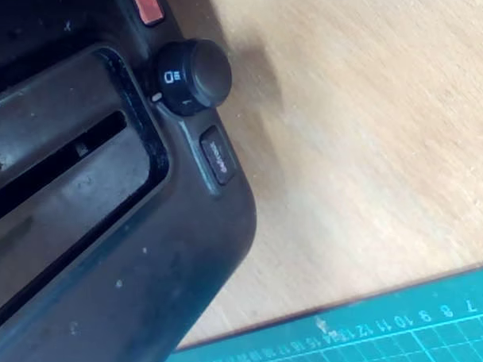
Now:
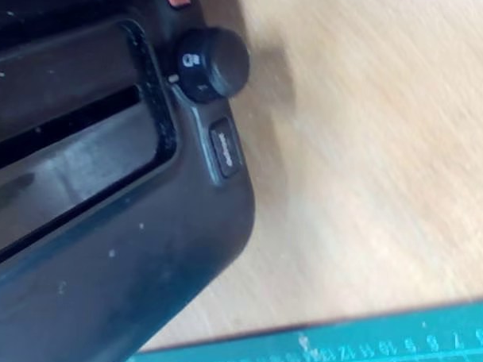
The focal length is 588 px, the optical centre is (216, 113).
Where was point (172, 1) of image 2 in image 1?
[145, 19]
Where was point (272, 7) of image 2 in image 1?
[247, 8]
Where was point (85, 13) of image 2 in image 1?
[58, 48]
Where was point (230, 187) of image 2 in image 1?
[228, 194]
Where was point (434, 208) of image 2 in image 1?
[432, 186]
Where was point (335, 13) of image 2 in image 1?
[310, 6]
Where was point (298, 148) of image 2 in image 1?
[290, 142]
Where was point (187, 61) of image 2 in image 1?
[168, 78]
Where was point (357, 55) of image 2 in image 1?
[337, 46]
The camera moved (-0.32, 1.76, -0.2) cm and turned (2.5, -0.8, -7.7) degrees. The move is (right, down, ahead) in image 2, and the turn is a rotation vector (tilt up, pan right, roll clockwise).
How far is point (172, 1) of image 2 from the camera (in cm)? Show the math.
In image 1: (145, 19)
Lens distortion: small
Corrected for the turn = (145, 19) rotated by (-2.5, 0.8, 7.7) degrees = (165, 37)
Disparity in y = 37 - 1 = 36 px
Pixels from centre = 37 - 113 = -76 px
Depth = (focal length * move down - pixels from centre * move ahead) / disparity = (588 * 1.76 - (-76) * (-0.2)) / 36 = (1034.88 - 15.2) / 36 = 1019.68 / 36 = 28.3 cm
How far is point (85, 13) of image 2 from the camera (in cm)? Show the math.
In image 1: (58, 48)
Lens distortion: small
Corrected for the turn = (58, 48) rotated by (-2.5, 0.8, 7.7) degrees = (76, 54)
Disparity in y = 54 - 13 = 41 px
Pixels from centre = 54 - 113 = -59 px
Depth = (focal length * move down - pixels from centre * move ahead) / disparity = (588 * 1.76 - (-59) * (-0.2)) / 41 = (1034.88 - 11.8) / 41 = 1023.08 / 41 = 25.0 cm
